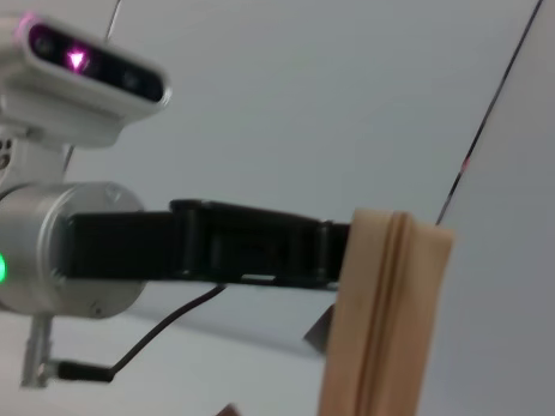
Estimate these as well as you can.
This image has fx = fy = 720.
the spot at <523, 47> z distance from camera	68.6 centimeters
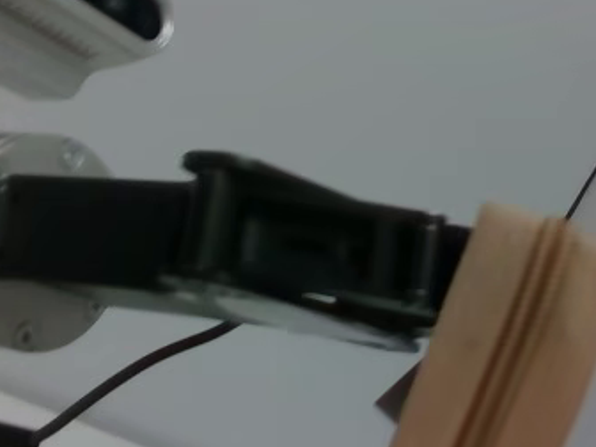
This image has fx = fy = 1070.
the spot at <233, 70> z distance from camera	70.9 centimeters
